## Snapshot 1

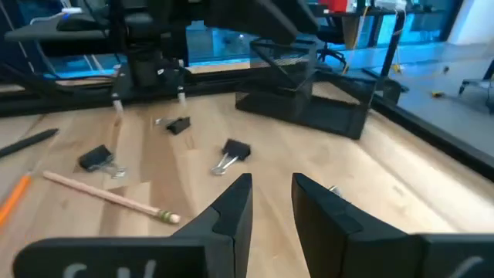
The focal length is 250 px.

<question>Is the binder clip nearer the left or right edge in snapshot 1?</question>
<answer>Left.</answer>
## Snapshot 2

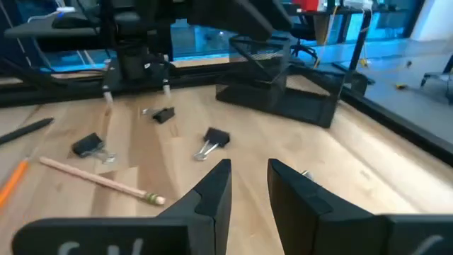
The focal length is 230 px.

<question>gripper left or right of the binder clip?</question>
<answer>Right.</answer>
